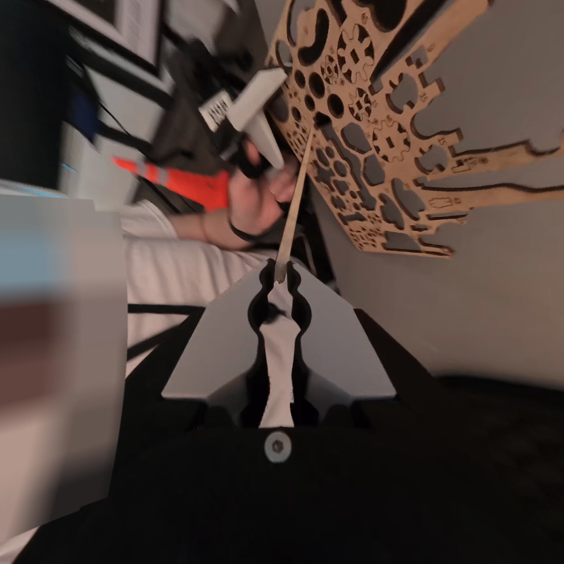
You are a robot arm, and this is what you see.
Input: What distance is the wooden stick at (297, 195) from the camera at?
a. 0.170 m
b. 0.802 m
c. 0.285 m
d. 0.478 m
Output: a
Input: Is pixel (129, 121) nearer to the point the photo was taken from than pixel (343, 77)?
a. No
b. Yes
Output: a
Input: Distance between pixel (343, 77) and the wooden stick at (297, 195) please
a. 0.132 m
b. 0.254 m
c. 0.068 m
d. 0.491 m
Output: c
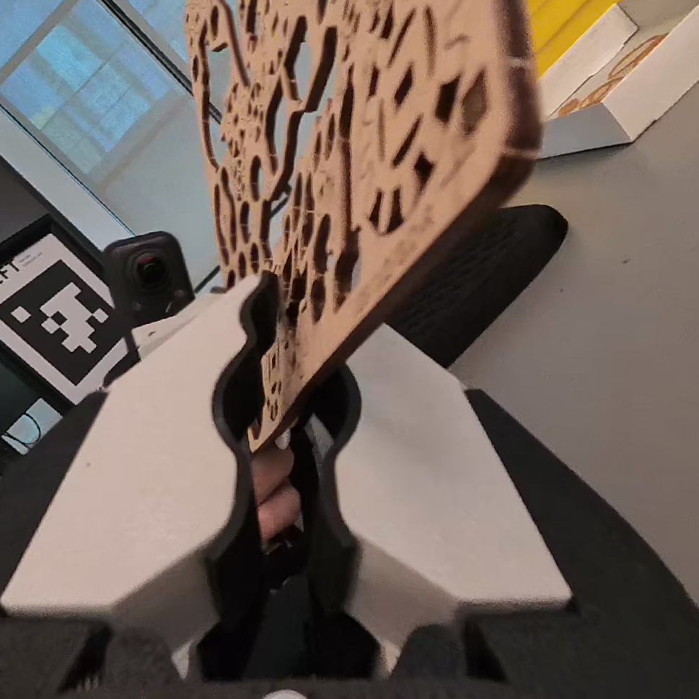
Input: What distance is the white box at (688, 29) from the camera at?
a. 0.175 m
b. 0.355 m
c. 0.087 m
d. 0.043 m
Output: b
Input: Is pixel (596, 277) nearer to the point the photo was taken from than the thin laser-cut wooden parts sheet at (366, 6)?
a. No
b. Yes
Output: a
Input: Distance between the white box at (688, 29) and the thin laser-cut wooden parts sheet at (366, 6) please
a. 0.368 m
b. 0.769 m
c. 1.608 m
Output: a
